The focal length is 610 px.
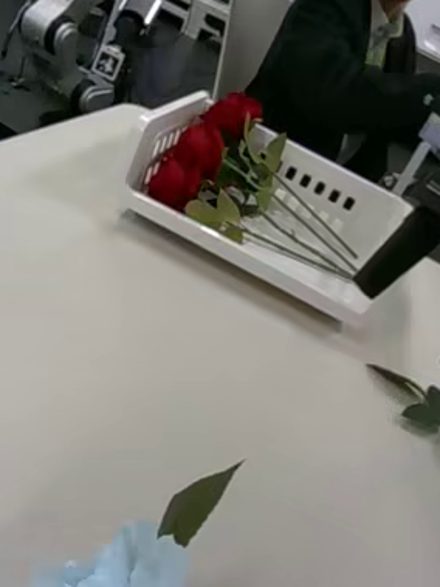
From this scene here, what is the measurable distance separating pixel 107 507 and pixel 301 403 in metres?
0.238

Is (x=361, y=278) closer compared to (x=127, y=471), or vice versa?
(x=361, y=278)

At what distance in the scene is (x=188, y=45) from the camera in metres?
5.256

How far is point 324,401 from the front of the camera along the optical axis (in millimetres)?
618

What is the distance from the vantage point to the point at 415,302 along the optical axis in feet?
2.969

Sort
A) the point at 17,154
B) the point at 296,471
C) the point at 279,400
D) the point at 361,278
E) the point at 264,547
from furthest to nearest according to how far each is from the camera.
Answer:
the point at 17,154, the point at 279,400, the point at 296,471, the point at 264,547, the point at 361,278

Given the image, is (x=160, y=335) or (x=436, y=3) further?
(x=436, y=3)

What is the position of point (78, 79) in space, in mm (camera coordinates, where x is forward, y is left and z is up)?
(2245, 534, 808)

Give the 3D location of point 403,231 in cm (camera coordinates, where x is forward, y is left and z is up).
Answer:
(35.9, -11.0, 3.7)

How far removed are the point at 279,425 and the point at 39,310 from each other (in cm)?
24.1

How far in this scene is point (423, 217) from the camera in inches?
13.78

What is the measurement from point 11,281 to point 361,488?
368 millimetres

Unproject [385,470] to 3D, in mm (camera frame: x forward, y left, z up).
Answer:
(570, -152, -162)

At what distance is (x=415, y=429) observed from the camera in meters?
0.642

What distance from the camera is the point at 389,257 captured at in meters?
0.366

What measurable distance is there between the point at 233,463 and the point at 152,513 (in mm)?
90

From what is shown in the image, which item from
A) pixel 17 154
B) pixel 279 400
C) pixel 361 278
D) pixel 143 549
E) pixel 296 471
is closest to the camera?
pixel 143 549

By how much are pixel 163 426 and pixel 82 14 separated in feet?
6.468

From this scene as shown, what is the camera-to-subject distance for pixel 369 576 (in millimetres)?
465

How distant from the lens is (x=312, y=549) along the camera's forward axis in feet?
1.524

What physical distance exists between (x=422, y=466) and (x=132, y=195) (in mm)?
436

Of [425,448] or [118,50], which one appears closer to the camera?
[425,448]

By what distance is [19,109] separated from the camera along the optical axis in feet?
7.704
